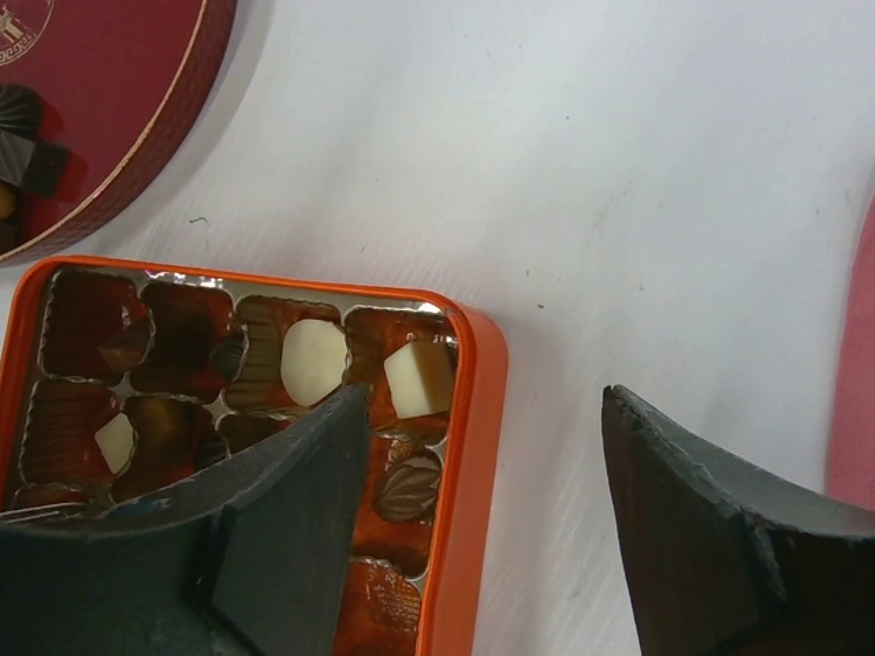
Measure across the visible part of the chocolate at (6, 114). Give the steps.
Physical span ≈ 2.3 cm
Opposite edges: (3, 130), (12, 85)
Span in the image = sqrt((12 - 3)^2 + (130 - 85)^2) = 46 px
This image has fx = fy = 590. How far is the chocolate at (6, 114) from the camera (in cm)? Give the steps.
Depth = focal length * physical span / span in the image = 590 * 2.3 / 46 = 29.5 cm
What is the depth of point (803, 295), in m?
0.214
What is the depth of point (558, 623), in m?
0.224
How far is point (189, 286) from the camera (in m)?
0.216
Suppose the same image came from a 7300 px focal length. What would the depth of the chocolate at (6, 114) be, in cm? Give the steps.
Depth = focal length * physical span / span in the image = 7300 * 2.3 / 46 = 365.0 cm
